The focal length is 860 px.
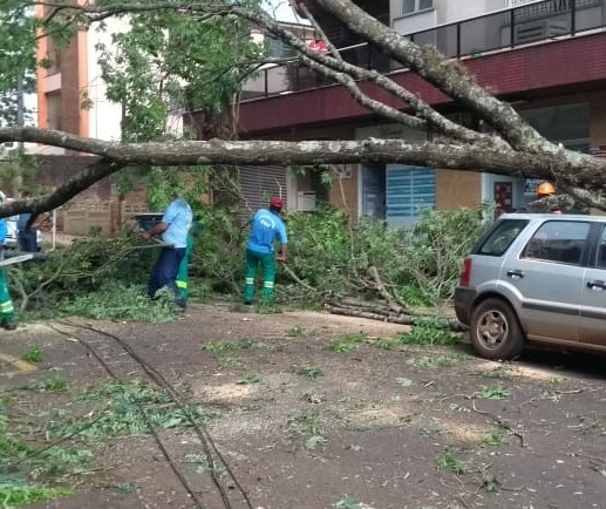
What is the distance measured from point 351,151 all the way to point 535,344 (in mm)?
6977

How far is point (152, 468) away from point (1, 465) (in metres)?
0.96

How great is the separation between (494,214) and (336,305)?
154 inches

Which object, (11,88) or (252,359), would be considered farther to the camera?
(11,88)

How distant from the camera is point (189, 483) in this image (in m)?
5.32

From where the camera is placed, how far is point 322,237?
572 inches

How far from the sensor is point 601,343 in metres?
8.43

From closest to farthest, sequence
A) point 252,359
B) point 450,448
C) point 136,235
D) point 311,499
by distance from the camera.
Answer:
point 311,499 → point 450,448 → point 252,359 → point 136,235

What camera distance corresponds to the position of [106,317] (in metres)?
11.6

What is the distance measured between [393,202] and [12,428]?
15321 mm

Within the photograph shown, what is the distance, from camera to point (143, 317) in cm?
1152

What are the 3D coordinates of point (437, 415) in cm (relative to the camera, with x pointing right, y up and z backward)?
(110, -131, -703)

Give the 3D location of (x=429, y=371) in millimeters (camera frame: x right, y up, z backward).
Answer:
(1279, -1178, -8699)

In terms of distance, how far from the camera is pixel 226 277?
14.4 m

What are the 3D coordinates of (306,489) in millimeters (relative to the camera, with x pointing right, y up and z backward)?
(21, -1448, -5308)

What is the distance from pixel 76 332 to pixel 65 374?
7.18 feet

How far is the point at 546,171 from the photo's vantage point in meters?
2.39

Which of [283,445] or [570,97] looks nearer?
[283,445]

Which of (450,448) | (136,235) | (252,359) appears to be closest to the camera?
(450,448)

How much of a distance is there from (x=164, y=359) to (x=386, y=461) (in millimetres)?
3744

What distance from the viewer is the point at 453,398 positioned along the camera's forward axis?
25.0ft

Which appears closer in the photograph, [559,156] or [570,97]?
[559,156]

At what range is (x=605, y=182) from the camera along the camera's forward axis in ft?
7.55
